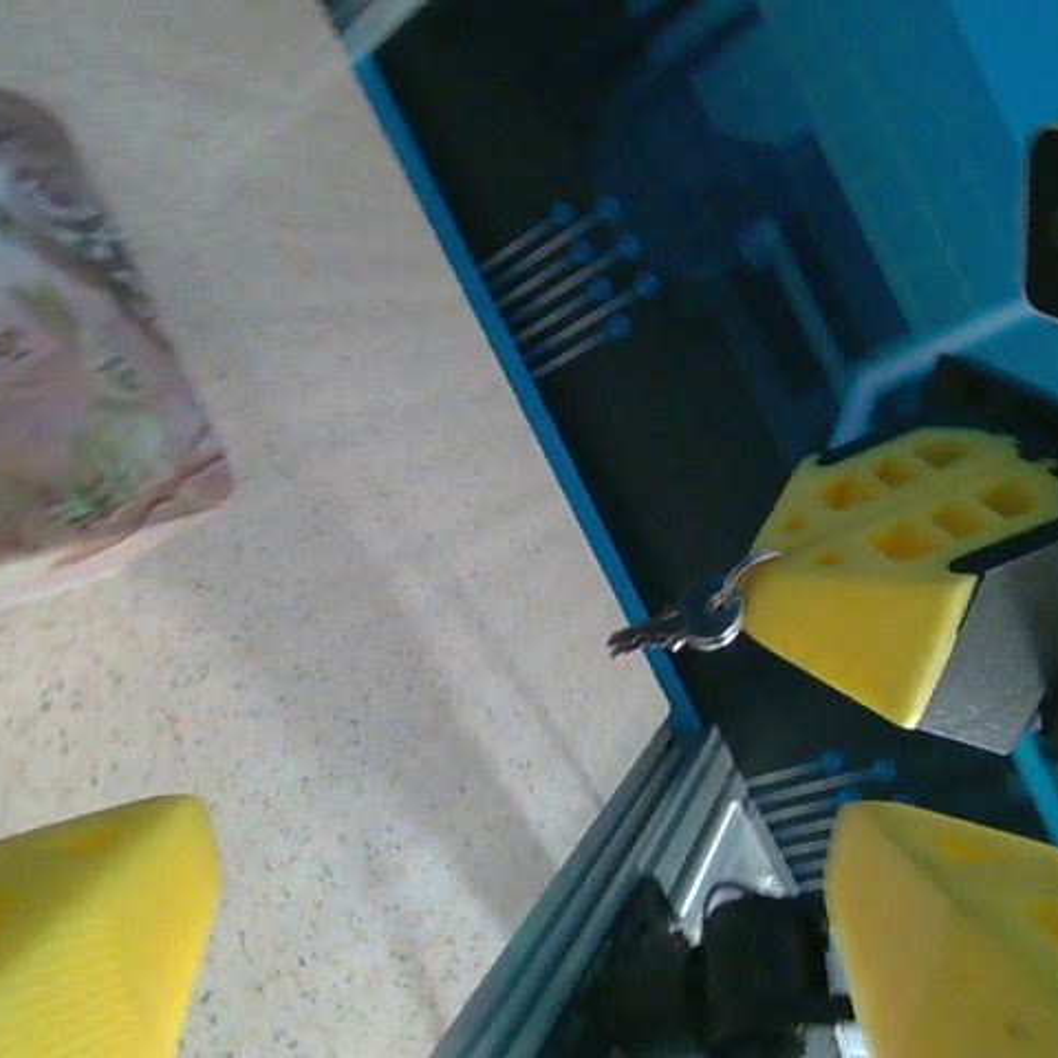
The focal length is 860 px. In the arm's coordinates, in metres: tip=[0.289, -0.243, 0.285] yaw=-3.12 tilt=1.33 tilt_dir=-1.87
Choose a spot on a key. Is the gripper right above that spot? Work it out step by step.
Key: pixel (668, 633)
Going straight down, the gripper lands: left of the picture
Error right in the picture ≈ 0.062 m
Error up in the picture ≈ 0.064 m
Picture right, in the arm's axes = (cos(yaw), sin(yaw)) = (cos(-3.12), sin(-3.12)) = (-1.000, -0.022)
Picture up, in the arm's axes = (-sin(yaw), cos(yaw)) = (0.022, -1.000)
Move = error right · picture right + error up · picture up = 0.062 · (-1.000, -0.022) + 0.064 · (0.022, -1.000) = (-0.061, -0.065) m
New position = tip + move = (0.289, -0.243) + (-0.061, -0.065) = (0.228, -0.308) m
Distance to move = √((-0.061)² + (-0.065)²) = 0.089 m
Lined up (within 0.02 m)? 0.089 ≥ 0.02, so no
